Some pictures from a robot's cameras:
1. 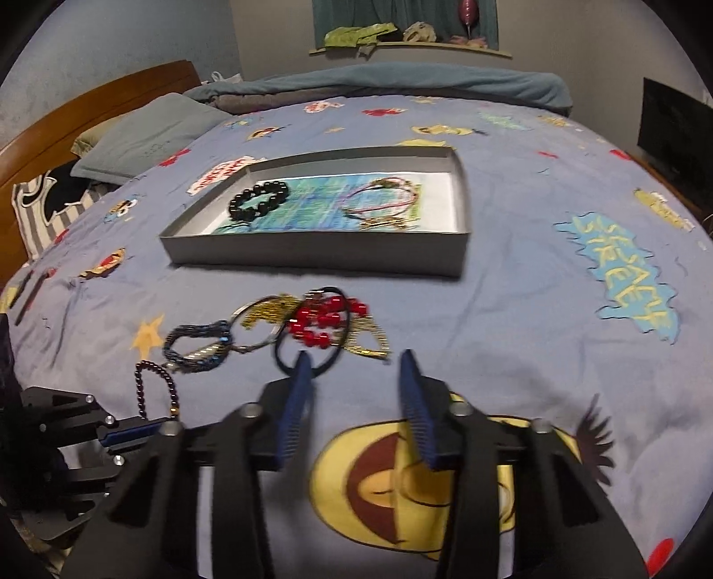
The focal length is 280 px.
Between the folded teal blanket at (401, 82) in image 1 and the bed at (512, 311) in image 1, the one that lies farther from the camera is the folded teal blanket.
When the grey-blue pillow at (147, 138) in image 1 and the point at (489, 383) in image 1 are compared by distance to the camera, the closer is the point at (489, 383) in image 1.
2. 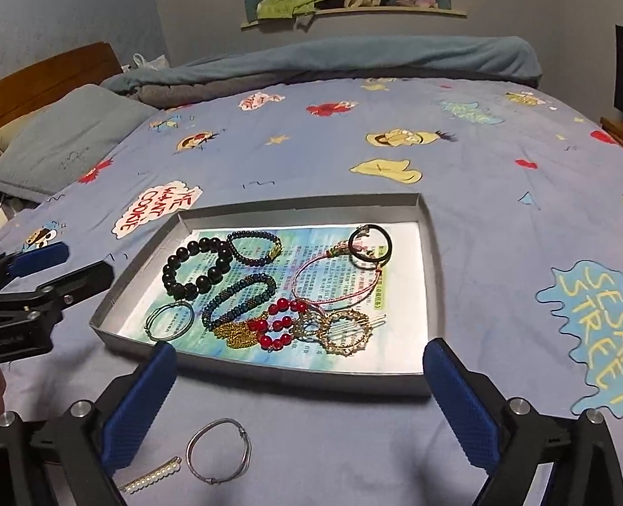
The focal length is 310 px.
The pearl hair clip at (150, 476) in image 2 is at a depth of 14.9 cm.
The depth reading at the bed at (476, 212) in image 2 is 30.5 cm.
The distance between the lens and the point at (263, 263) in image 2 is 29.9 cm.
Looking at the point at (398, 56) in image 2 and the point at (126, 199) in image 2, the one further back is the point at (398, 56) in image 2.
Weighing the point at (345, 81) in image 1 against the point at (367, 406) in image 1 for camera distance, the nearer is the point at (367, 406) in image 1.
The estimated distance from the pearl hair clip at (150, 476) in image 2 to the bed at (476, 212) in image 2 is 38.8 cm.
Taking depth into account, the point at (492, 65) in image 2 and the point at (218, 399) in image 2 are 121.3 cm apart.
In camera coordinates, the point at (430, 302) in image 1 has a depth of 16.4 cm.
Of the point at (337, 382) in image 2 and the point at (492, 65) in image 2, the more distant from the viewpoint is the point at (492, 65) in image 2.
